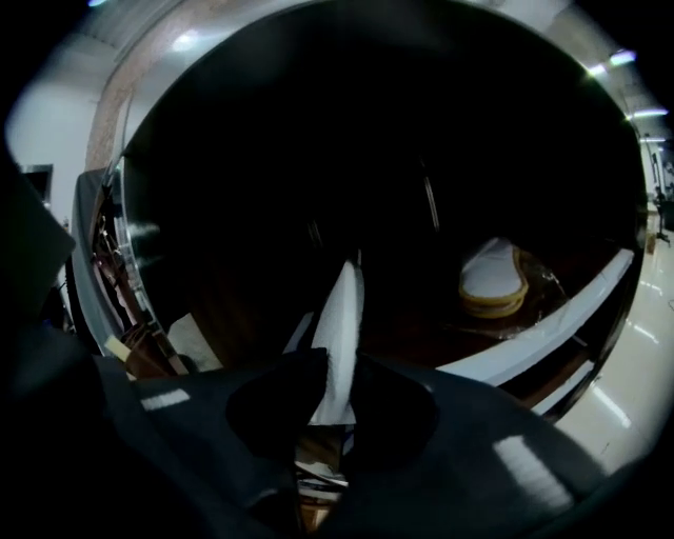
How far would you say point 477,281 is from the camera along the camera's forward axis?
153mm

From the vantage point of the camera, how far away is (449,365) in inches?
4.12

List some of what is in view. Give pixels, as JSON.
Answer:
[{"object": "white slipper", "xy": [339, 342]}]

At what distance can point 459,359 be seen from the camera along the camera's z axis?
0.350 feet
